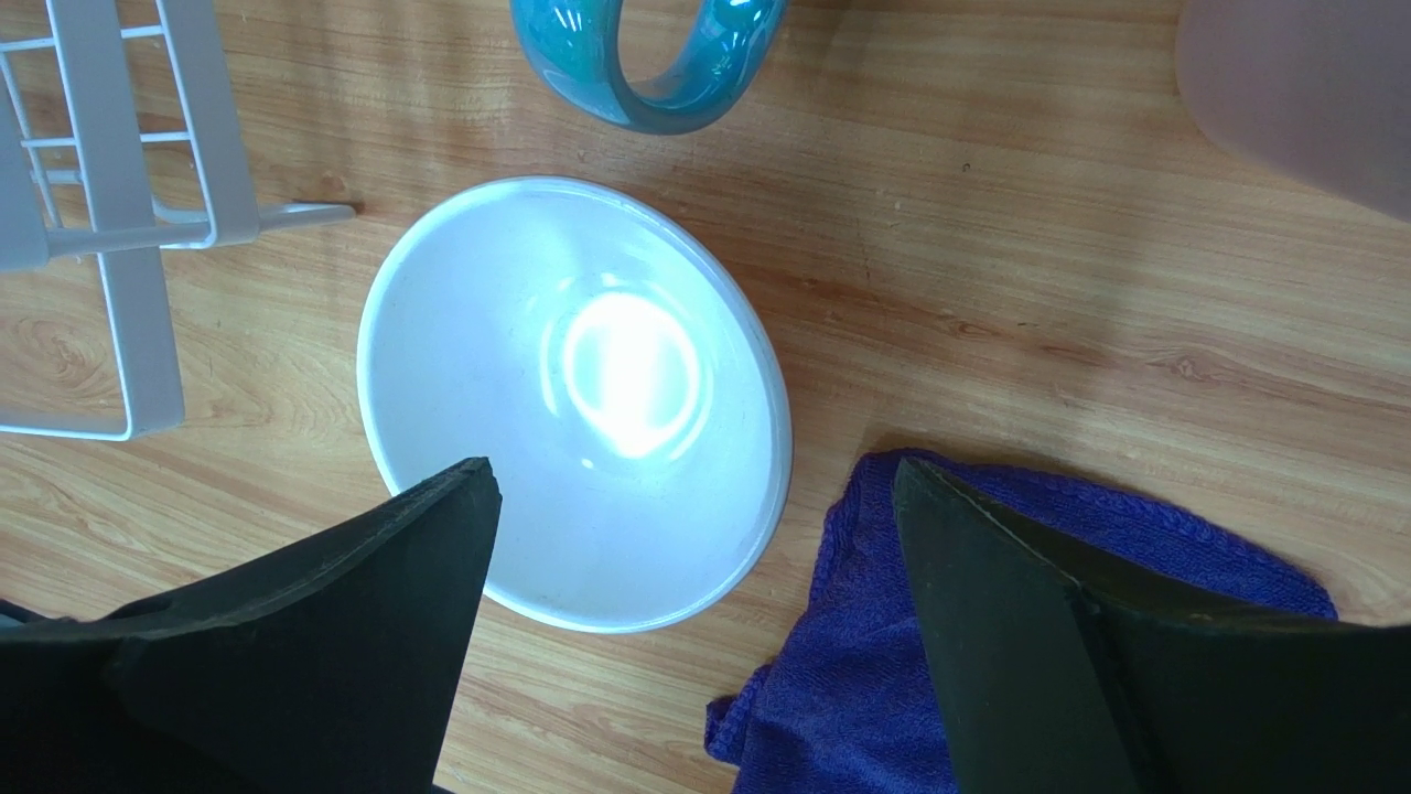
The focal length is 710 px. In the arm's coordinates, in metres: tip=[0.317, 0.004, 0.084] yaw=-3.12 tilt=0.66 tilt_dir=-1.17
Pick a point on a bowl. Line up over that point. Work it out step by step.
Bowl: pixel (566, 354)
Spot straight below the gripper: (735, 423)
Error right in the picture ≈ -0.061 m
Error up in the picture ≈ 0.009 m
Picture right, in the arm's axes = (cos(yaw), sin(yaw)) = (cos(-3.12), sin(-3.12)) = (-1.000, -0.022)
Picture up, in the arm's axes = (-sin(yaw), cos(yaw)) = (0.022, -1.000)
Move = error right * picture right + error up * picture up = -0.061 * (-1.000, -0.022) + 0.009 * (0.022, -1.000) = (0.061, -0.008) m
New position = tip + move = (0.317, 0.004) + (0.061, -0.008) = (0.378, -0.004) m
Distance to move = sqrt(0.061^2 + (-0.008)^2) = 0.062 m
Already lined up (within 0.02 m)? 0.062 >= 0.02, so no
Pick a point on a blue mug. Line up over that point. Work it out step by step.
Blue mug: pixel (668, 106)
Spot straight below the gripper: (735, 423)
Error right in the picture ≈ -0.007 m
Error up in the picture ≈ 0.074 m
Picture right, in the arm's axes = (cos(yaw), sin(yaw)) = (cos(-3.12), sin(-3.12)) = (-1.000, -0.022)
Picture up, in the arm's axes = (-sin(yaw), cos(yaw)) = (0.022, -1.000)
Move = error right * picture right + error up * picture up = -0.007 * (-1.000, -0.022) + 0.074 * (0.022, -1.000) = (0.009, -0.074) m
New position = tip + move = (0.317, 0.004) + (0.009, -0.074) = (0.326, -0.070) m
Distance to move = sqrt(0.009^2 + (-0.074)^2) = 0.075 m
Already lined up (within 0.02 m)? 0.075 >= 0.02, so no
